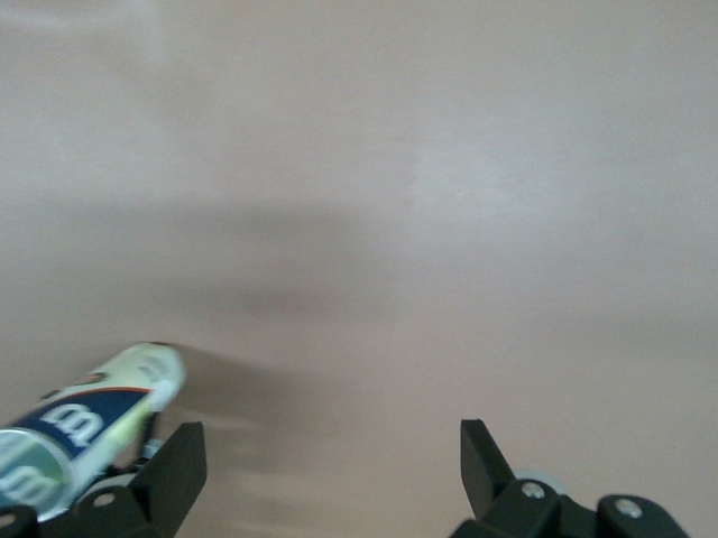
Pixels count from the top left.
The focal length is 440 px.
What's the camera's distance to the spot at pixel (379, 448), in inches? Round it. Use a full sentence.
In this image, the depth of the spot at pixel (379, 448) is roughly 21in.

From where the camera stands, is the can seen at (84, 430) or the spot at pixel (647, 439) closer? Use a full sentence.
Between the can seen at (84, 430) and the spot at pixel (647, 439), the one that comes first in depth is the can seen at (84, 430).

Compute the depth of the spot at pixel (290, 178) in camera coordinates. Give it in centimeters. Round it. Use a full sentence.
The spot at pixel (290, 178) lies at roughly 48cm from the camera.

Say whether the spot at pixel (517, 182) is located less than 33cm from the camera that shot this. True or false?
False

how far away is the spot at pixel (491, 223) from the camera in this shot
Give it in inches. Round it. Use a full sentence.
The distance from the camera to the spot at pixel (491, 223) is 19in.

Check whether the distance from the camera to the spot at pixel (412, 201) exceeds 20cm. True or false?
True

